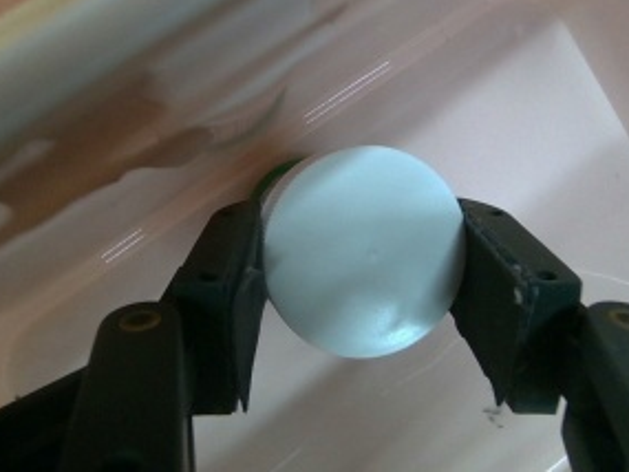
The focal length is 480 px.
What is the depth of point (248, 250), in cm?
8.2
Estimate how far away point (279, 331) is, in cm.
14.7
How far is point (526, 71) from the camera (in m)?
0.154
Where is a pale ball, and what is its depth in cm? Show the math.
Pixel: (363, 252)
Opposite edges: (364, 146), (364, 358)
Apparent size = 358 - 146 = 212 px
Physical size ~ 3.8 cm
Depth = focal length * physical size / apparent size = 480 * 3.8 / 212 = 8.6 cm
